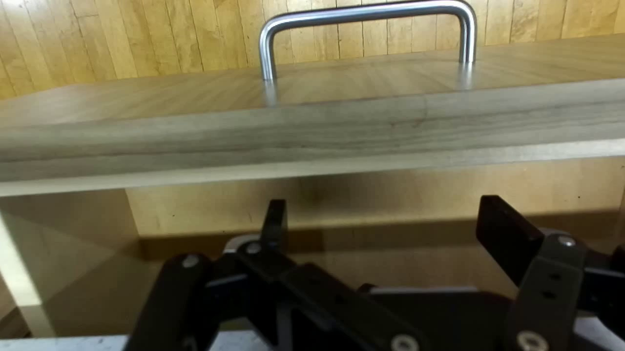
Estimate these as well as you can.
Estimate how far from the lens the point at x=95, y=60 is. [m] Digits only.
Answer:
0.902
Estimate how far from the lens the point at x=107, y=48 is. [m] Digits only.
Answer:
0.891
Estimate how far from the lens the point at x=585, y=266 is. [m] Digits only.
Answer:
0.110
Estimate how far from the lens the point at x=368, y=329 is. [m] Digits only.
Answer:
0.074
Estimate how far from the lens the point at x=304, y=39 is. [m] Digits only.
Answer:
0.874
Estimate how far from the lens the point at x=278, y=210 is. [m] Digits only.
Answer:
0.145
